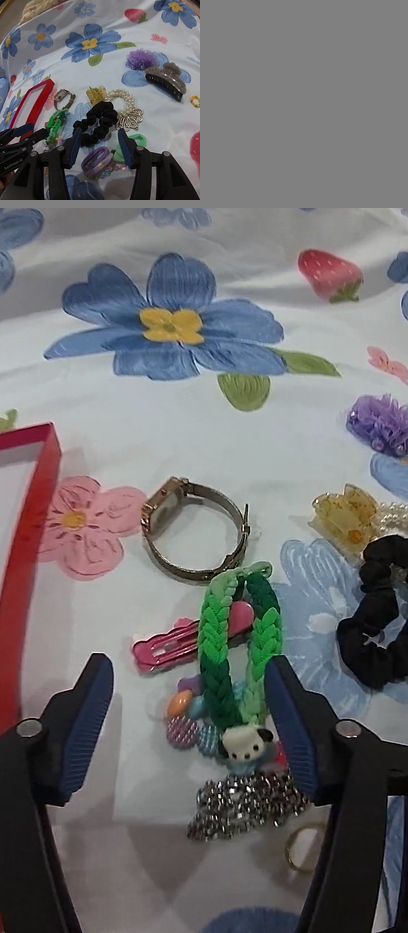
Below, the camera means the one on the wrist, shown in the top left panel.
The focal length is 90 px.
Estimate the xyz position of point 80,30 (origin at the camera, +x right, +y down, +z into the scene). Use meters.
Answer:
(-0.097, -0.356, 0.378)

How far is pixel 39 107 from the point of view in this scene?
0.248 metres

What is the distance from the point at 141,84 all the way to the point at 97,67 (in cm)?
14.6

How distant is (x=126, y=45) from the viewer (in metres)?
0.305

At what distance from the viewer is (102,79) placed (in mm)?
232

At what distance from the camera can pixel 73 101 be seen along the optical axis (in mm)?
222

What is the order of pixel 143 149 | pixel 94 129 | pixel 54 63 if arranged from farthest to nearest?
pixel 54 63
pixel 94 129
pixel 143 149

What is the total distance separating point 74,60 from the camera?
0.344 m

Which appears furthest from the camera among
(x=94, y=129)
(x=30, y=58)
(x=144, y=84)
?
(x=30, y=58)

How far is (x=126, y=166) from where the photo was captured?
10.5cm

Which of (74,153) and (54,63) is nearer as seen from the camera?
(74,153)

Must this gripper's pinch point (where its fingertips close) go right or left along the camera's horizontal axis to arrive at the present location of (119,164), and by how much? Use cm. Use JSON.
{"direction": "right", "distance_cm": 2.7}

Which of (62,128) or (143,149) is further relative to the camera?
(62,128)

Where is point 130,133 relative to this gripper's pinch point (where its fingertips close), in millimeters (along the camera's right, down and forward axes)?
(48, 8, 11)

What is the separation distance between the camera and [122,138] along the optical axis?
9.4 cm

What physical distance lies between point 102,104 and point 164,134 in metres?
0.115

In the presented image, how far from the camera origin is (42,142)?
17.8 centimetres

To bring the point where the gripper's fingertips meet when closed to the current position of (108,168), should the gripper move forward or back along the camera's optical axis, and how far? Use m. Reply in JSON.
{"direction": "back", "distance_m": 0.021}

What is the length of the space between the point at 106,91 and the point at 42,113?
0.200m

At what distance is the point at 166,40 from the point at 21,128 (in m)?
0.571

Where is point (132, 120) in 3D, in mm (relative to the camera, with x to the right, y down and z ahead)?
(54, 33, 148)

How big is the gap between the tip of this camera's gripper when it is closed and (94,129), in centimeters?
2.1

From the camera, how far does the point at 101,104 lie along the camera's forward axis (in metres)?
0.165

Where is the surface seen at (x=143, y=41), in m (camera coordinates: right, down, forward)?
(0.173, -0.237, 0.295)

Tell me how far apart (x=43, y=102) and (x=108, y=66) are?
227mm

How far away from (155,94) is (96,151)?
144 mm
